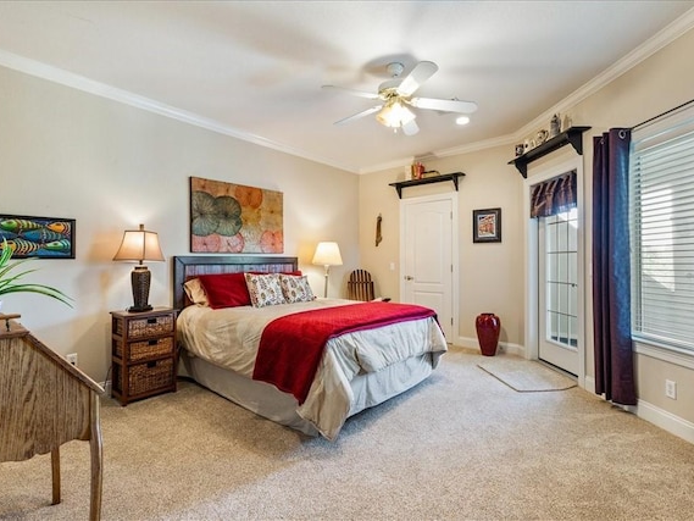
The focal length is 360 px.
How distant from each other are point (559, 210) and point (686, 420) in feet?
6.91

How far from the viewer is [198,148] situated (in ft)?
12.9

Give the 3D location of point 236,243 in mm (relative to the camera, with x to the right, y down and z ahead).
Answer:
(-1292, -200, 4256)

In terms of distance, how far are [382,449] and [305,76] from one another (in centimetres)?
289

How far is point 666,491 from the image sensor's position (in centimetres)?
178

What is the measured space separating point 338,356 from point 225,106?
9.01 ft

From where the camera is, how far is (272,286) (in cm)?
389

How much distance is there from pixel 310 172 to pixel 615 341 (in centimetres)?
406

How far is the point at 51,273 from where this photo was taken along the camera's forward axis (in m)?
3.00

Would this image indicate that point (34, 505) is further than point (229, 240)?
No

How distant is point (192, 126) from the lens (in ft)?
12.8

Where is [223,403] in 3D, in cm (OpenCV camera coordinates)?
(-104, 121, 308)

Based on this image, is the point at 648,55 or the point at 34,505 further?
the point at 648,55

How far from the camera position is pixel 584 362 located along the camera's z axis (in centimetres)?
322

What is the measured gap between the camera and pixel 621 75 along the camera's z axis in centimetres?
276

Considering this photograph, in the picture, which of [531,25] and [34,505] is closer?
[34,505]

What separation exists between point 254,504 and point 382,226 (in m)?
4.42

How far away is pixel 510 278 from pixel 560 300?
712 millimetres

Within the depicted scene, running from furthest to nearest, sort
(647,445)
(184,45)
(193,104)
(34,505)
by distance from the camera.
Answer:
(193,104), (184,45), (647,445), (34,505)

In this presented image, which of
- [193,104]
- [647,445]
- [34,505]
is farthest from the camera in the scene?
[193,104]

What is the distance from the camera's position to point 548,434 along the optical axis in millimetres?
2386

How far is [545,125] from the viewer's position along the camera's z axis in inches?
150

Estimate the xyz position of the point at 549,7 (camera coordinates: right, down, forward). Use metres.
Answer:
(1.23, -1.53, 2.12)
